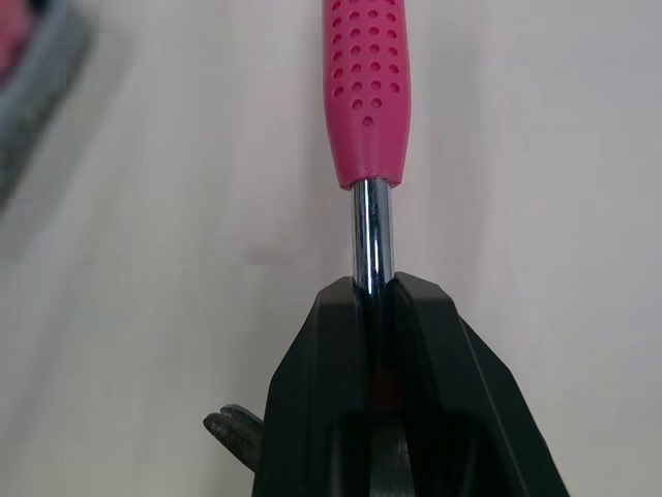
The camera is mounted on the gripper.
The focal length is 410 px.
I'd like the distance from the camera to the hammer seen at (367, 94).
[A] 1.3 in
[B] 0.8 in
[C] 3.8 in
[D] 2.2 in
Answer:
C
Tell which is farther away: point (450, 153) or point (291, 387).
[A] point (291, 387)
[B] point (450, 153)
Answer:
B
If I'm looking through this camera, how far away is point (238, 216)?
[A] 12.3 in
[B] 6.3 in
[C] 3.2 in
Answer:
B
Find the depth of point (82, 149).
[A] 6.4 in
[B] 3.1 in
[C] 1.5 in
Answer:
A
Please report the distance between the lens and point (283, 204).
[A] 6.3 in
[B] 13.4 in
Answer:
A
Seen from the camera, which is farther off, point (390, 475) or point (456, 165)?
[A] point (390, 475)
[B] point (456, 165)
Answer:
B
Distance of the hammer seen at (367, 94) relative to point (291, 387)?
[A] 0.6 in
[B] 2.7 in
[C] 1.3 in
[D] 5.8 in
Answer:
B
